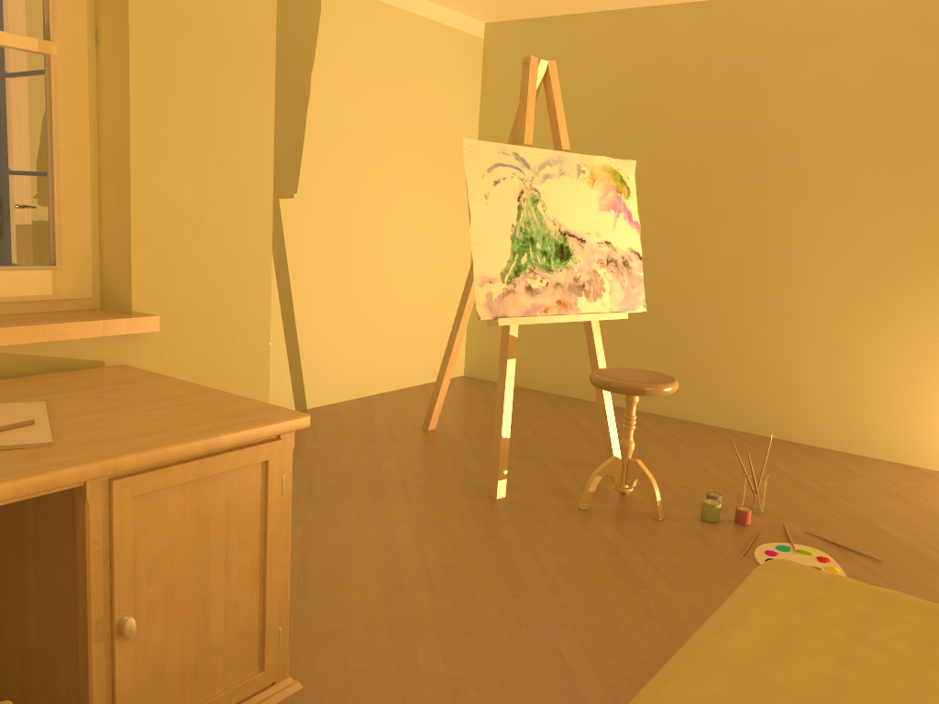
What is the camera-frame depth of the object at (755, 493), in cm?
337.7
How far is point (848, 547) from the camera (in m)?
3.043
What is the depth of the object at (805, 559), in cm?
286.2
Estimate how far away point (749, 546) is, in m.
3.006
